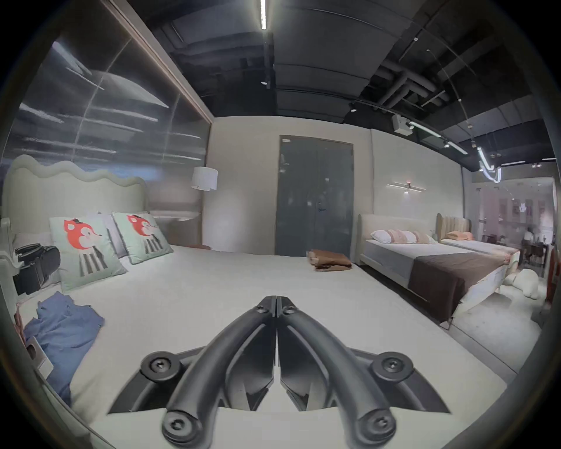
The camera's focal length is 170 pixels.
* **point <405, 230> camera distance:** 2.657 meters
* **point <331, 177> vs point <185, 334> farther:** point <331, 177>
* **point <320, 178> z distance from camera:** 2.901 meters
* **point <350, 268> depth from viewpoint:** 1.046 meters
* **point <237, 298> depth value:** 0.612 meters
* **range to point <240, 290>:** 0.692 meters
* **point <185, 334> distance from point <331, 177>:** 3.061 meters
